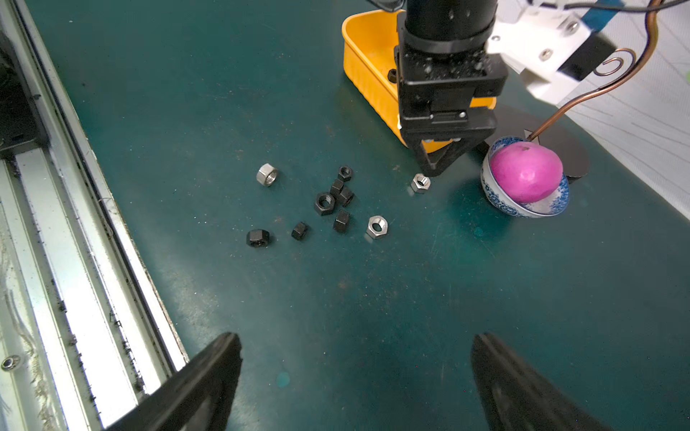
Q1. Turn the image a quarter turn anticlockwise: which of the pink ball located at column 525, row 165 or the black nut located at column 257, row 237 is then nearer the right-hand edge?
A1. The black nut

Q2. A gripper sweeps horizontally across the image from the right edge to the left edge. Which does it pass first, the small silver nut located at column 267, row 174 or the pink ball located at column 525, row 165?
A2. The pink ball

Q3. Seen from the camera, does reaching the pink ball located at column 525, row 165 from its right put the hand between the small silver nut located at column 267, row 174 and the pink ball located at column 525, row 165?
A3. No

